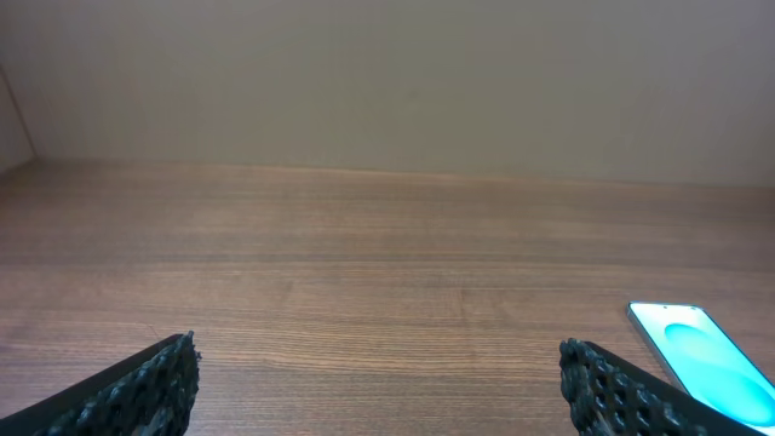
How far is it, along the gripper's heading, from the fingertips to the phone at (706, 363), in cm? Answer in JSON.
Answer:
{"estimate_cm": 15.9}
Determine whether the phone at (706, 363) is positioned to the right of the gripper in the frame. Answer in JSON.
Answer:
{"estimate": true}
